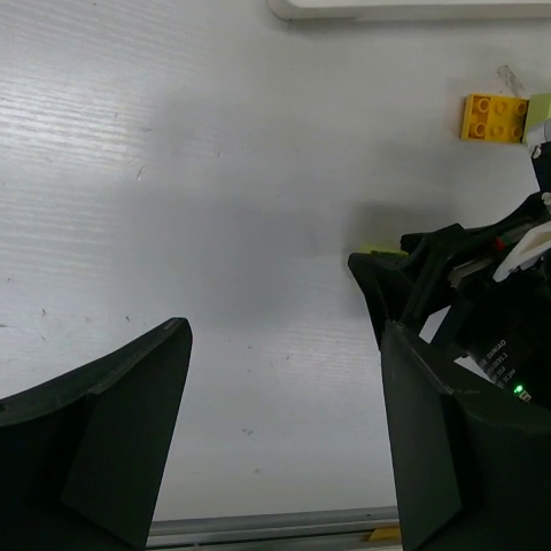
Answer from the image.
- How far the fingers are from the yellow lego located at x=494, y=117?
- 26.1 cm.
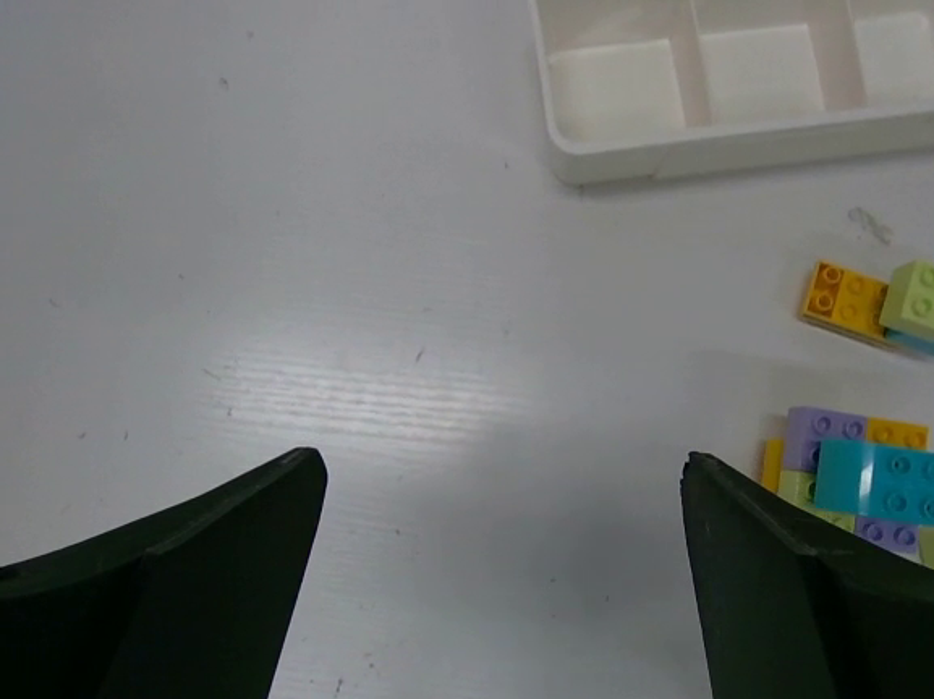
- How far the fingers are from the yellow brick located at x=774, y=445?
- 24.1 cm.
